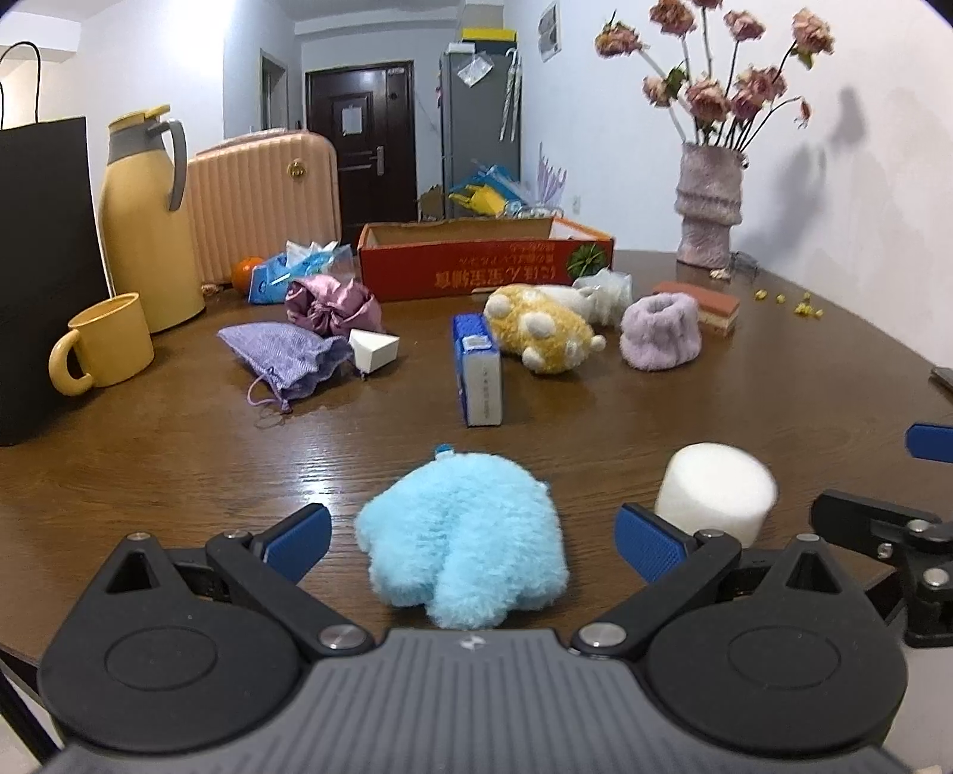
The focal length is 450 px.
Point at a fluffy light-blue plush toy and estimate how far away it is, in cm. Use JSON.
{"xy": [468, 539], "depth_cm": 17.0}
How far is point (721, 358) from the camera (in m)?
0.393
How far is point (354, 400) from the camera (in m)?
0.330
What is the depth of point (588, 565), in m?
0.195
